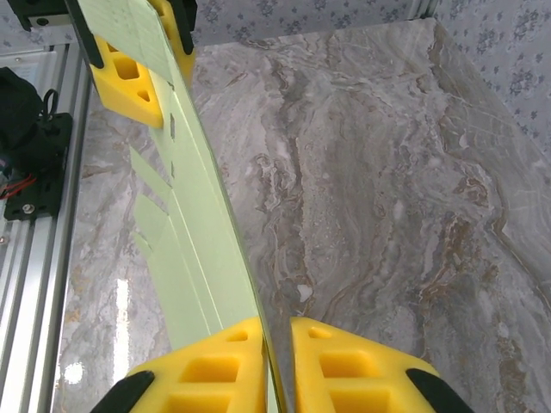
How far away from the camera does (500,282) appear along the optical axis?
418 mm

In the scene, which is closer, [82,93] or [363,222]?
[363,222]

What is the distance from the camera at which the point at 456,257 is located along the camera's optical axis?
43.6 cm

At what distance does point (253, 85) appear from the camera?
0.607 meters

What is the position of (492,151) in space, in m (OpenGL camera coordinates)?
(0.341, 0.087, -0.525)

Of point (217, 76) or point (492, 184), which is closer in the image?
point (492, 184)

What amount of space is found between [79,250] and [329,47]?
1.864 feet

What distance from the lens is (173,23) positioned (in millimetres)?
172

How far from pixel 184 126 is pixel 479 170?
505mm

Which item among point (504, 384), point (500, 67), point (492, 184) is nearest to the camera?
point (504, 384)

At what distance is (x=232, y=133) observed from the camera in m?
0.549

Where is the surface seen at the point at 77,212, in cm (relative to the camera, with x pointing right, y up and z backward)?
(-28.4, -0.7, -47.5)

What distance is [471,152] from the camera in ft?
1.721

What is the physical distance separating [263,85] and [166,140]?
460mm

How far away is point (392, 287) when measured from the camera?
41.6cm

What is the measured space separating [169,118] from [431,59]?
25.14 inches

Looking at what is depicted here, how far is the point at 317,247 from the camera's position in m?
0.445
